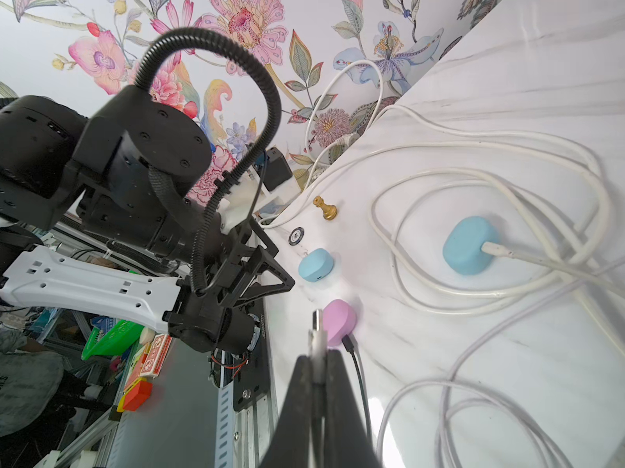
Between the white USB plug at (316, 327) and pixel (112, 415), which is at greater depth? pixel (112, 415)
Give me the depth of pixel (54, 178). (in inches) ~7.1 inches
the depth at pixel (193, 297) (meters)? ~0.376 meters
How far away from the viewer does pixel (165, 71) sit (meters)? ~0.489 meters
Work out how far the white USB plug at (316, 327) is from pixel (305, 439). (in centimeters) ~3.4 centimeters
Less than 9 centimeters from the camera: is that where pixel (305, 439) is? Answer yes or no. yes
